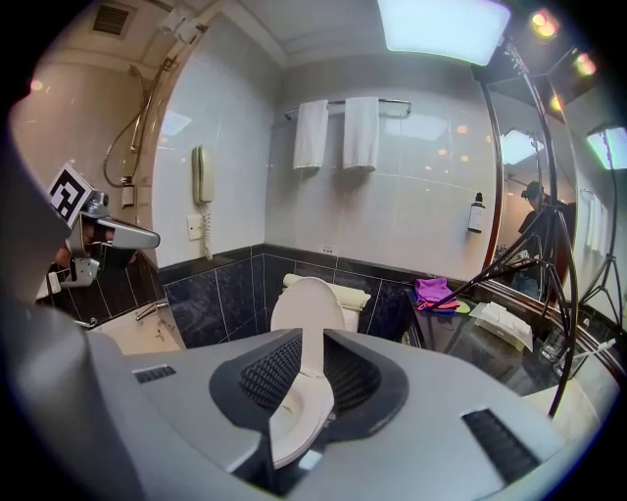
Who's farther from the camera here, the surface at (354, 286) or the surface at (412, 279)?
the surface at (354, 286)
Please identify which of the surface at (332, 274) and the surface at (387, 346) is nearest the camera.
the surface at (387, 346)
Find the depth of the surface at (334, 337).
3.7 in
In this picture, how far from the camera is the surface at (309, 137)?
21.9 in
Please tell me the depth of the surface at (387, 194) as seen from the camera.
22.9 in
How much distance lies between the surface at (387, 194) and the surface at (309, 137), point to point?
16.8 in
